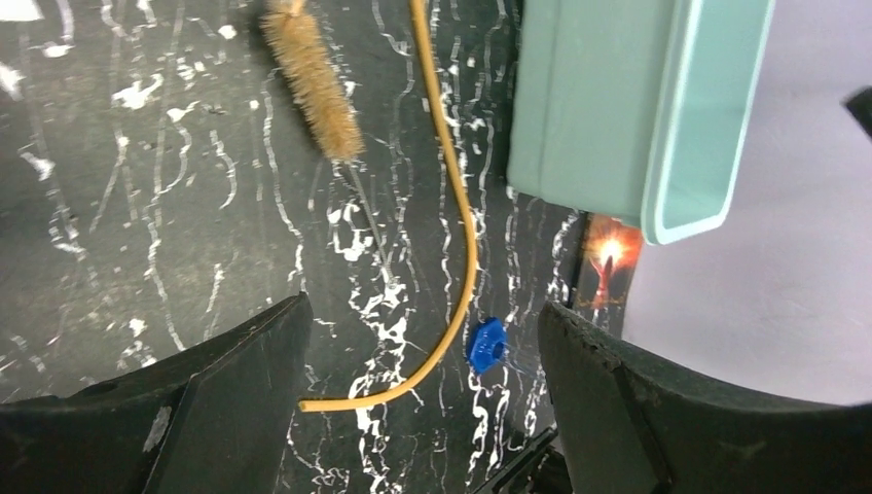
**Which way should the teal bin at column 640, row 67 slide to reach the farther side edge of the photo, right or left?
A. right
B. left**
B. left

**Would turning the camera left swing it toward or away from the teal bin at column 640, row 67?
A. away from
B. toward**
A. away from

